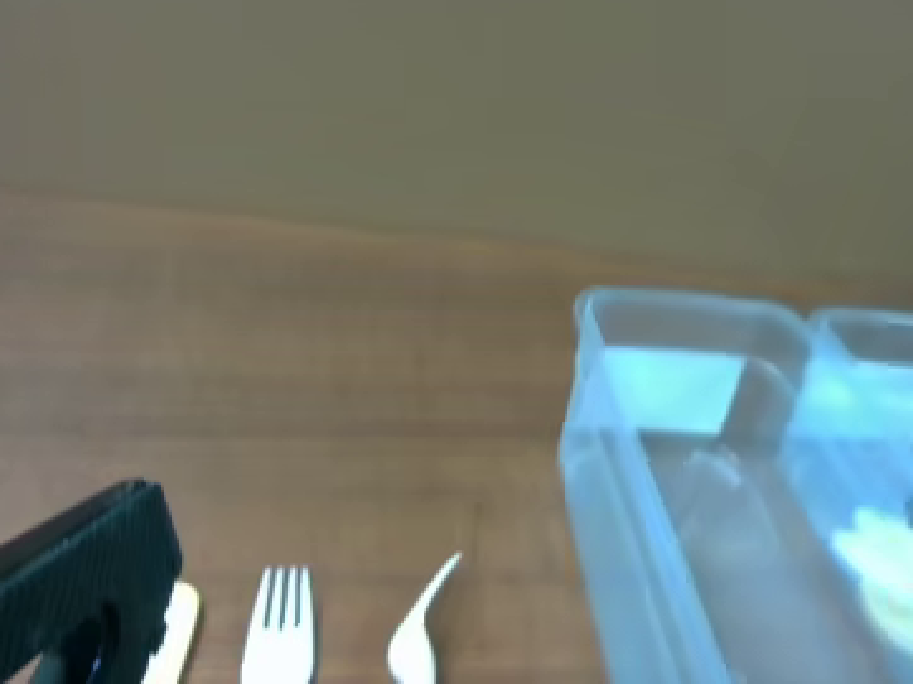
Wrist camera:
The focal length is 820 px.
Prompt: If the image were rotated a full 360 degrees, which side would the white fork @ 278,622 be on, right or left?
Response: left

Prompt: Scanning the image from left to right, would you reach the white fork @ 278,622 before or after the gripper?
Response: before

